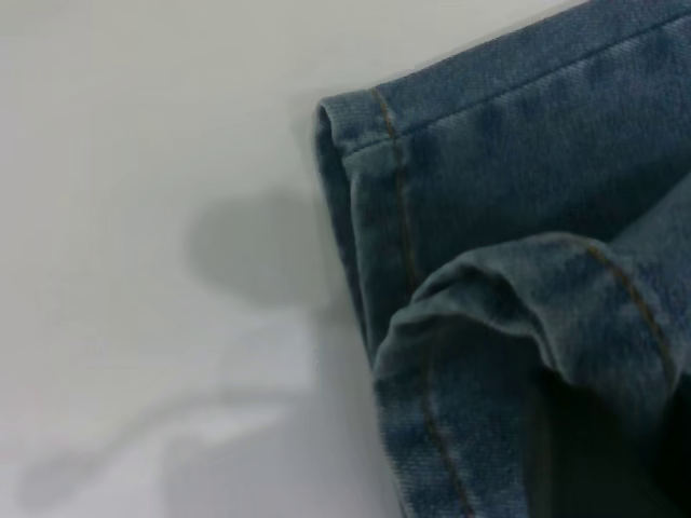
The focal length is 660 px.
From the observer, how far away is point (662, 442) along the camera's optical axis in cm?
10.3

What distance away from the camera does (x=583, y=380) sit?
113 mm

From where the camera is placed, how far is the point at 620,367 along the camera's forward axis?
11.2cm

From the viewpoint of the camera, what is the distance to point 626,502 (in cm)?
8.3

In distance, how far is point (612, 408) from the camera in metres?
0.114

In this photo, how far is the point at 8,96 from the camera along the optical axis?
0.683 feet

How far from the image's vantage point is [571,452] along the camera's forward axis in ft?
0.313

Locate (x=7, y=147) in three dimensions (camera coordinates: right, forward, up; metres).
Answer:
(-0.107, 0.206, 0.037)

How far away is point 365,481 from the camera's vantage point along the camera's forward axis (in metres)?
0.187

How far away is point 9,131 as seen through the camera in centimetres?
20.7
